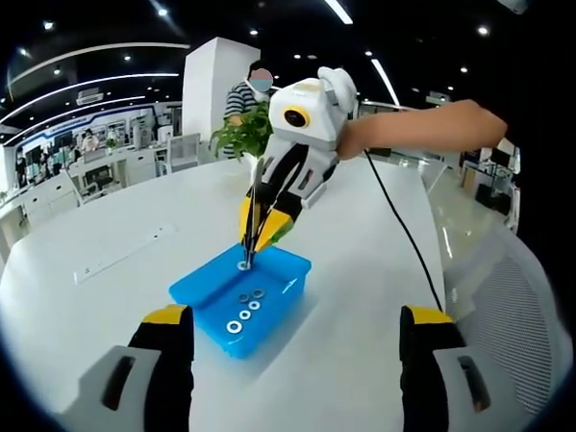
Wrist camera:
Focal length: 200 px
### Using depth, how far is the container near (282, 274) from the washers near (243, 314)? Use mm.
94 mm.

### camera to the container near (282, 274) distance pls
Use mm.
317 mm.

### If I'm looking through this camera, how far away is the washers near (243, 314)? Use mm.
249 mm.

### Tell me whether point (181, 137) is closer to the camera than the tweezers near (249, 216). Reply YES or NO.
NO.

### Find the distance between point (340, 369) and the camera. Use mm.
178 mm.

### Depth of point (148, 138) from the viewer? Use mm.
2479 mm.

